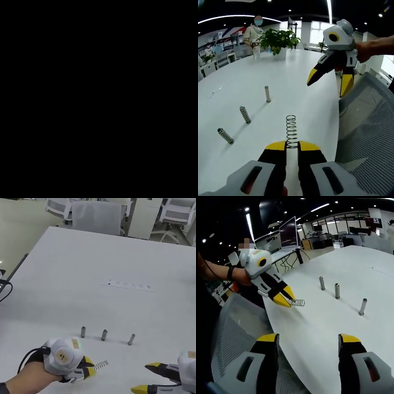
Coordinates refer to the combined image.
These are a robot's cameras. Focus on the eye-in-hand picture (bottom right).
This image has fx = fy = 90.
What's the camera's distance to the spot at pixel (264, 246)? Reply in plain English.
From the lens, the spot at pixel (264, 246) is about 509.8 cm away.
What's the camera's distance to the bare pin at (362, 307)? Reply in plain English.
From the lens, the bare pin at (362, 307) is about 17.6 cm away.
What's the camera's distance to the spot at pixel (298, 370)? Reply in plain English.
From the lens, the spot at pixel (298, 370) is about 15.1 cm away.
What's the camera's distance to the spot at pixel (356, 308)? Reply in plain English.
From the lens, the spot at pixel (356, 308) is about 21.5 cm away.
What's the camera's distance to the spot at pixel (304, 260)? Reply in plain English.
From the lens, the spot at pixel (304, 260) is about 334.0 cm away.
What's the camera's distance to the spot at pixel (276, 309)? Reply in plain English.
From the lens, the spot at pixel (276, 309) is about 35.4 cm away.
